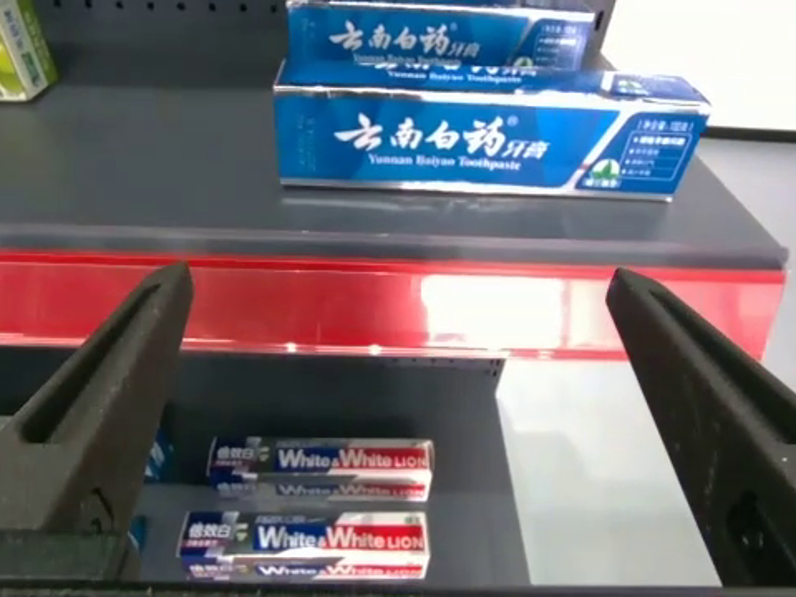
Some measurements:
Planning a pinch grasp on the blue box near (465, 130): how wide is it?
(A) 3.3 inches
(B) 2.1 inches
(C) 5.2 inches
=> B
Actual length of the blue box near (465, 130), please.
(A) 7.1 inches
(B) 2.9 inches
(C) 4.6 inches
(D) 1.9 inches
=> A
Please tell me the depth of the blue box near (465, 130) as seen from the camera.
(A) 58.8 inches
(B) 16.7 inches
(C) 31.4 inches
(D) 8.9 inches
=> D
